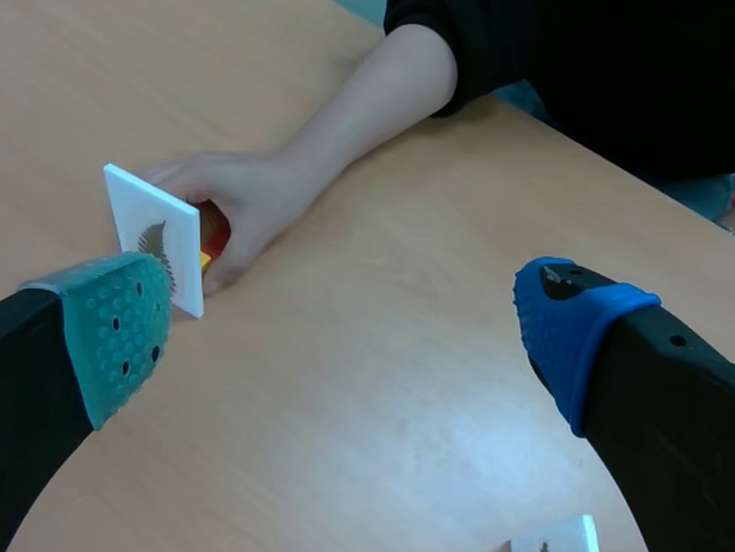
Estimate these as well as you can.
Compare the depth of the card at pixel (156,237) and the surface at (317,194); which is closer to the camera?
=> The card at pixel (156,237)
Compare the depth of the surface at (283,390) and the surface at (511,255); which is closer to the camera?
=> The surface at (283,390)
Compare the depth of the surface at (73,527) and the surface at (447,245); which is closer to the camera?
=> The surface at (73,527)
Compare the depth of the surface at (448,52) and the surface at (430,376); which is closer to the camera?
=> The surface at (430,376)
